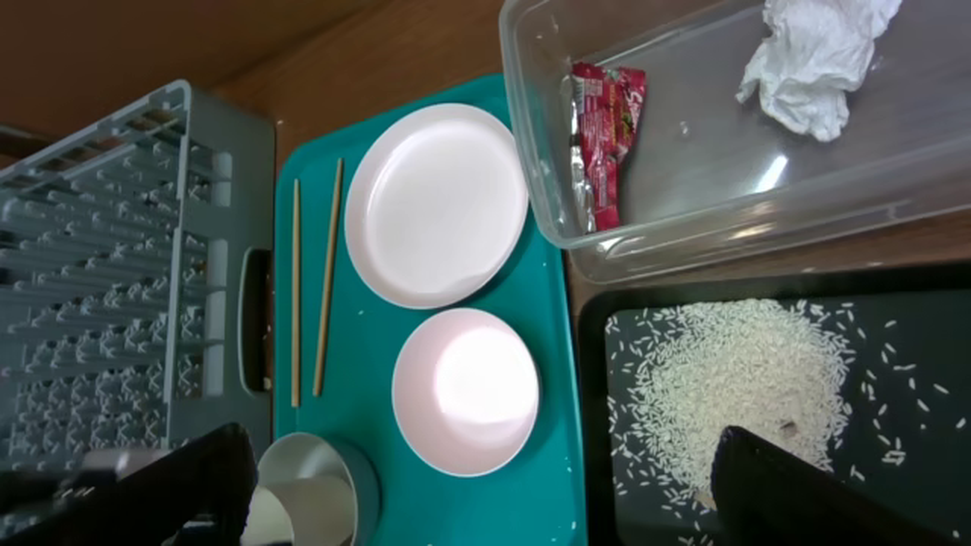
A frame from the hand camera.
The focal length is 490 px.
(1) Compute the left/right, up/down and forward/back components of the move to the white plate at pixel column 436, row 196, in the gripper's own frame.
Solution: left by 4.3 cm, then down by 5.4 cm, then forward by 36.5 cm
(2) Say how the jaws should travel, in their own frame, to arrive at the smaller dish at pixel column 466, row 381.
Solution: left by 1.3 cm, then down by 17.4 cm, then forward by 25.2 cm
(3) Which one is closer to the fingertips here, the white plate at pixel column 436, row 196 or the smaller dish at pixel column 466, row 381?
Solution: smaller dish
